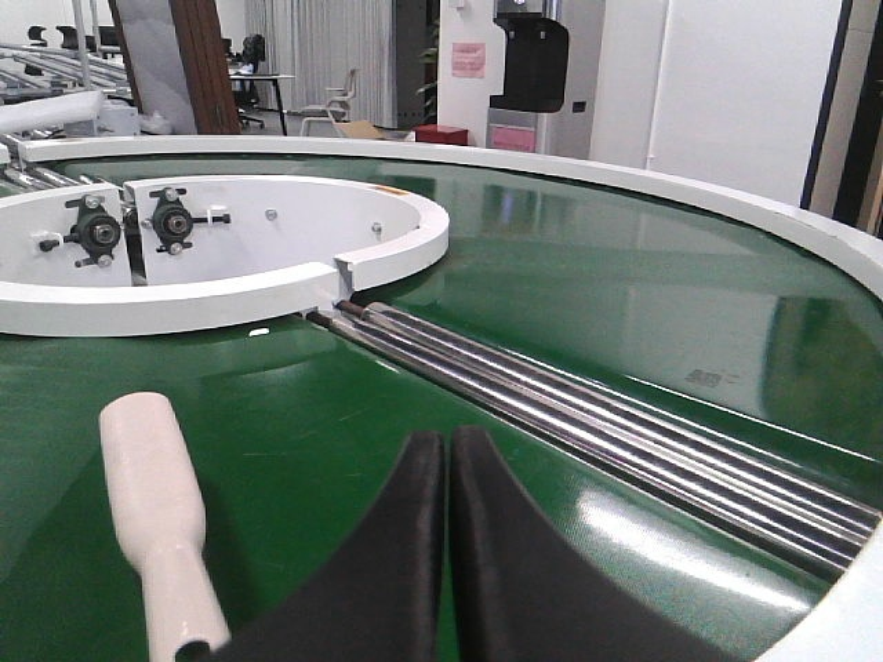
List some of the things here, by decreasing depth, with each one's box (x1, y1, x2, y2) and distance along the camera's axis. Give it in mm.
1. white curved barrier: [0, 177, 448, 337], 1154 mm
2. black valve: [150, 188, 195, 255], 1081 mm
3. black valve: [40, 194, 123, 268], 992 mm
4. metal rail: [324, 302, 880, 575], 374 mm

